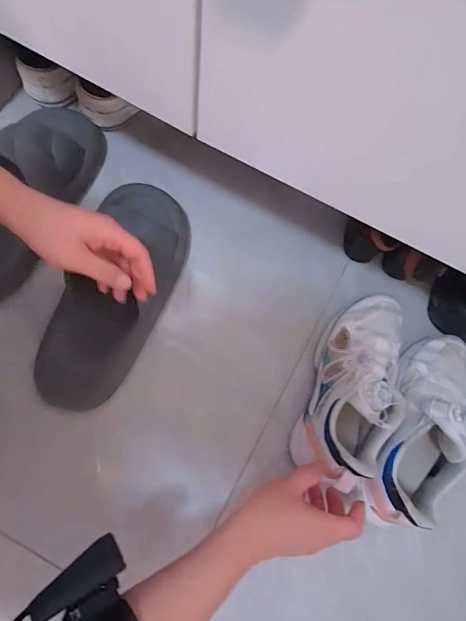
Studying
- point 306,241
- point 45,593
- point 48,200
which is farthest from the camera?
point 306,241

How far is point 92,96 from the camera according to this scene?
0.489 m

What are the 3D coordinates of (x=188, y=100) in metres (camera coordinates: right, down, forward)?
(-0.043, -0.195, 0.340)

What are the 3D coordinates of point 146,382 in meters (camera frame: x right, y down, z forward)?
(-0.116, 0.098, 0.443)

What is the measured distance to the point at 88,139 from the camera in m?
0.492

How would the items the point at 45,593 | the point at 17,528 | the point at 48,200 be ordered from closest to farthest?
the point at 45,593 → the point at 48,200 → the point at 17,528

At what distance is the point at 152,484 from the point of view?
0.400 m

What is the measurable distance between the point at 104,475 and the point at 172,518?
0.319 feet

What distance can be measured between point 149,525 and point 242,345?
0.812 feet

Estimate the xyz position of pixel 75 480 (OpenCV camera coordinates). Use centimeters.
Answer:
(-19.0, 20.6, 38.2)

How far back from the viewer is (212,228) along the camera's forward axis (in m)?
0.520

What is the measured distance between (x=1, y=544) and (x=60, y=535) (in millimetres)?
73

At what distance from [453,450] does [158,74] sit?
44.9cm

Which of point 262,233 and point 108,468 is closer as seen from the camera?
point 108,468

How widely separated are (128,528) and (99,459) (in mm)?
87

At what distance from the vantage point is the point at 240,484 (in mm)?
404

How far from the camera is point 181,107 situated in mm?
347

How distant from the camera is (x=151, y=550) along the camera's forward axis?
352mm

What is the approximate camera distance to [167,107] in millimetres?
350

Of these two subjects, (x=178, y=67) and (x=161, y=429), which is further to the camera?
(x=161, y=429)

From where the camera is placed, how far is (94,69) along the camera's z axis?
0.352 m

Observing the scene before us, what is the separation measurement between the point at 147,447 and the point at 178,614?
0.674 feet
